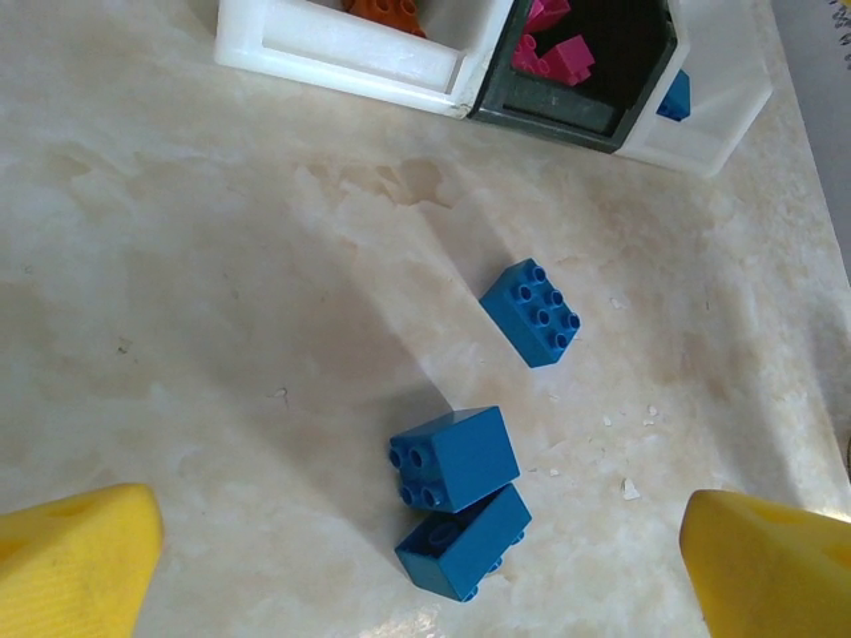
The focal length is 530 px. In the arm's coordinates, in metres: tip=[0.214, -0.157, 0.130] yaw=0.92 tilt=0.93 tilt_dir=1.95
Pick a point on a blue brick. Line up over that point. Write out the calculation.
Blue brick: at (450, 552)
Going straight down, the gripper lands at: (232, 497)
Offset right in the picture ≈ 0.074 m
Offset up in the picture ≈ -0.019 m
Picture right, in the arm's axes = (cos(yaw), sin(yaw)) = (cos(0.92), sin(0.92)) = (0.606, 0.796)
Picture up, in the arm's axes = (-sin(yaw), cos(yaw)) = (-0.796, 0.606)
Move = offset right × picture right + offset up × picture up = 0.074 × (0.606, 0.796) + (-0.019) × (-0.796, 0.606) = (0.060, 0.047) m
Target = tip + move = (0.214, -0.157) + (0.060, 0.047) = (0.274, -0.110) m
Length of the move = √(0.060² + 0.047²) = 0.076 m
Lined up already (within 0.02 m)? 0.076 ≥ 0.02, so no
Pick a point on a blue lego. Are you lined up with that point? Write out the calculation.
Blue lego: at (529, 311)
Going straight down, the gripper lands at: (232, 497)
Offset right in the picture ≈ 0.131 m
Offset up in the picture ≈ 0.089 m
Picture right, in the arm's axes = (cos(yaw), sin(yaw)) = (cos(0.92), sin(0.92)) = (0.606, 0.796)
Picture up, in the arm's axes = (-sin(yaw), cos(yaw)) = (-0.796, 0.606)
Move = offset right × picture right + offset up × picture up = 0.131 × (0.606, 0.796) + 0.089 × (-0.796, 0.606) = (0.009, 0.158) m
Target = tip + move = (0.214, -0.157) + (0.009, 0.158) = (0.223, 0.001) m
Length of the move = √(0.009² + 0.158²) = 0.158 m
Lined up (within 0.02 m)? 0.158 ≥ 0.02, so no
